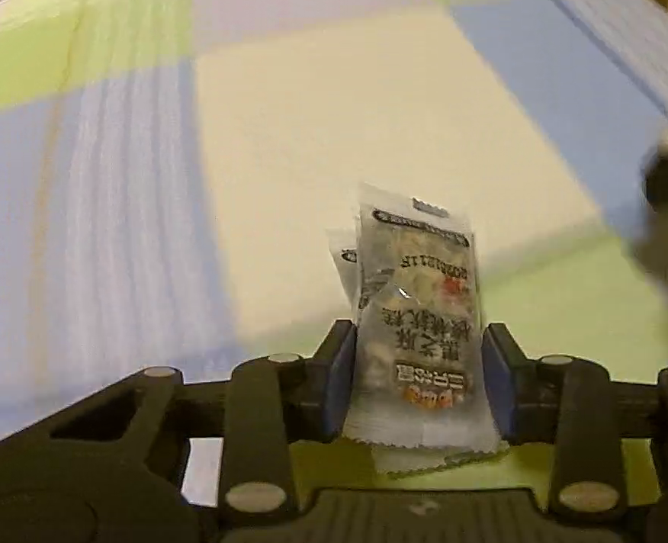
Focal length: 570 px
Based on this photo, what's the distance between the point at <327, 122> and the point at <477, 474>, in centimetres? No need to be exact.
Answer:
About 16 centimetres.
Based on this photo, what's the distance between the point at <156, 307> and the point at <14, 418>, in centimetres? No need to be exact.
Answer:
About 7 centimetres.
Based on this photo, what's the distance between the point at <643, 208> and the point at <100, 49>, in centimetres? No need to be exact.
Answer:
About 30 centimetres.
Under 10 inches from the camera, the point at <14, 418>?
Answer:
yes
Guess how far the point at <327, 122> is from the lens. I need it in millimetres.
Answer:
The depth is 248 millimetres.
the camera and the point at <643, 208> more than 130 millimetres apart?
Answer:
yes
